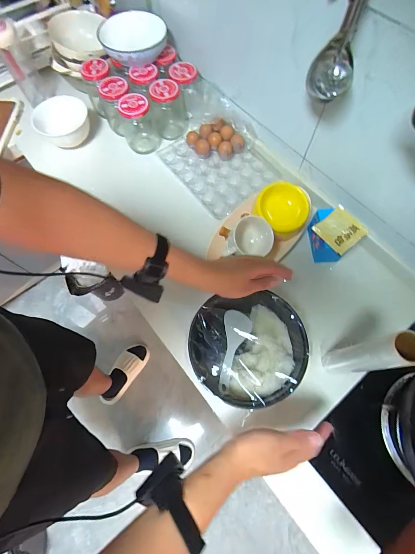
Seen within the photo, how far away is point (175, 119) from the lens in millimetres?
840

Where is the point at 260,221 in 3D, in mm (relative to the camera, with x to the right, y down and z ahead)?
(114, -120, 598)

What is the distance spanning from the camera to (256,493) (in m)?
1.139

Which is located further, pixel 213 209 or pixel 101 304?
pixel 101 304

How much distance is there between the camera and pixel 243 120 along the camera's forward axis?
30.08 inches

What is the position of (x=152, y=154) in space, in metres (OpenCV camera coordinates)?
(-0.162, -0.361, 0.814)

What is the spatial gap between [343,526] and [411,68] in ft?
2.572

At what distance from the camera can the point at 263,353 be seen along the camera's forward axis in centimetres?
55.1

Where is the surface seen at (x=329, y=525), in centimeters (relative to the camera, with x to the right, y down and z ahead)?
(22.1, 44.9, 50.0)

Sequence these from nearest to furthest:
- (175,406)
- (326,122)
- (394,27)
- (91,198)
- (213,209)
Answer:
1. (91,198)
2. (394,27)
3. (326,122)
4. (213,209)
5. (175,406)

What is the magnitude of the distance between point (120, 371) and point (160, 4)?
1.324 meters

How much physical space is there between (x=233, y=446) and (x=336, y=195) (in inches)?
24.60

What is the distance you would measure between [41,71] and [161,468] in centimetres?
115.8

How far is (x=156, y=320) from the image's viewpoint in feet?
2.134

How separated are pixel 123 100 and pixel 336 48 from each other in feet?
1.662

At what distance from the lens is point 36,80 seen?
88.9cm

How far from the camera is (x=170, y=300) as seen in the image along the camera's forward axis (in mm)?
655

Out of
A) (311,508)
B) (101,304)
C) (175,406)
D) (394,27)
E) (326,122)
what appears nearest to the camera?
(394,27)

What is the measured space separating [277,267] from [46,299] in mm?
1369

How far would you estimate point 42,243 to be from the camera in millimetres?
355

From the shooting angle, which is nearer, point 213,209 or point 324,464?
point 324,464

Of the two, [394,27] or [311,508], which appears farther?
[311,508]

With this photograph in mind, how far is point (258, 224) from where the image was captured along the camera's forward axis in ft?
1.982
